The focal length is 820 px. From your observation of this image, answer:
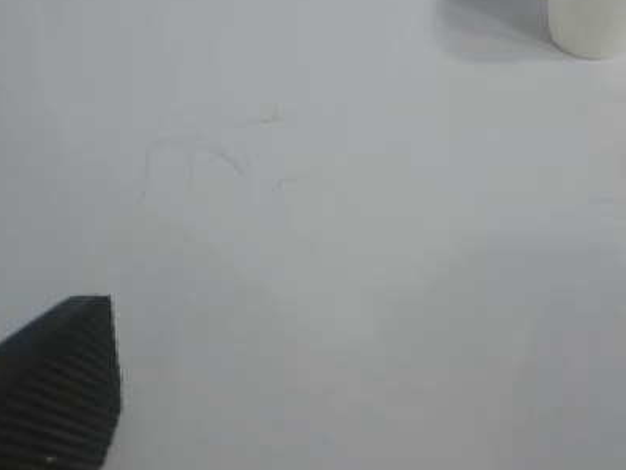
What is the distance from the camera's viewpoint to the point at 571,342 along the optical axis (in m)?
0.37

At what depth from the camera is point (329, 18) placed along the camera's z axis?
514 millimetres

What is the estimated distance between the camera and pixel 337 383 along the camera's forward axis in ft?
1.26

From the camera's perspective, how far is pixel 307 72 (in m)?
0.49

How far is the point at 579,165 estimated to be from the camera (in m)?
0.42

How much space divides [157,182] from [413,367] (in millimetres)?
180

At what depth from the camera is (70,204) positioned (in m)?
0.46

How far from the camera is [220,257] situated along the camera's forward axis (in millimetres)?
430

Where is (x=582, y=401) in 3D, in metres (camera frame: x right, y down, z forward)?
(0.119, 0.073, 0.358)

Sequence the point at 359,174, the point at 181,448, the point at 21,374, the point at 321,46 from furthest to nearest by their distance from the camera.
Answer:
1. the point at 321,46
2. the point at 359,174
3. the point at 181,448
4. the point at 21,374

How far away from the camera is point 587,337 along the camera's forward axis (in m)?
0.37

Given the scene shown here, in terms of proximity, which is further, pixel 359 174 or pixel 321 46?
pixel 321 46

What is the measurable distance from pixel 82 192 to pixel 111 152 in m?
0.03

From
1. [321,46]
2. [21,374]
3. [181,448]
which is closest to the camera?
[21,374]

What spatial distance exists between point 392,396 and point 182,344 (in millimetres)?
105

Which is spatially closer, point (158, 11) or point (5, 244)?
point (5, 244)

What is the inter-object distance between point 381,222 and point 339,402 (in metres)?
0.10

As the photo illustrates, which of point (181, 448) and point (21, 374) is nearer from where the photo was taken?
point (21, 374)

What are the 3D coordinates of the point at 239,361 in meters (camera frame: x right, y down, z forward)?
(-0.034, 0.059, 0.397)

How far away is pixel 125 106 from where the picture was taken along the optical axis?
0.50 metres

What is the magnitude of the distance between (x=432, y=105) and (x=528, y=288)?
0.423 feet

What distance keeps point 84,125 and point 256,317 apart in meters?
0.17

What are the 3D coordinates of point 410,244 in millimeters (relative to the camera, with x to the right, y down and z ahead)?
(50, 5, 415)
